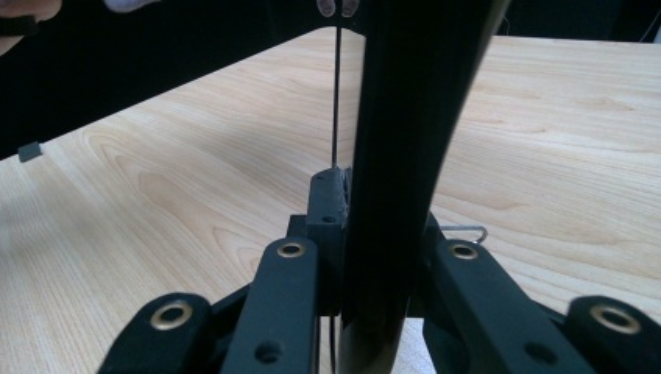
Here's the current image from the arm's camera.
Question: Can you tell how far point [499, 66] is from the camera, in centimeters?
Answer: 38.0 centimeters.

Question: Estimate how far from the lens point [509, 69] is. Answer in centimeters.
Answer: 36.9 centimeters.

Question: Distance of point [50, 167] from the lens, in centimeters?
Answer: 34.7 centimeters.

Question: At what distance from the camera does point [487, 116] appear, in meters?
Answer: 0.295 meters.

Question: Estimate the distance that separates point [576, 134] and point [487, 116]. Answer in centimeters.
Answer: 6.7 centimeters.

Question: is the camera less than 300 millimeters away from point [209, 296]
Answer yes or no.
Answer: Yes.

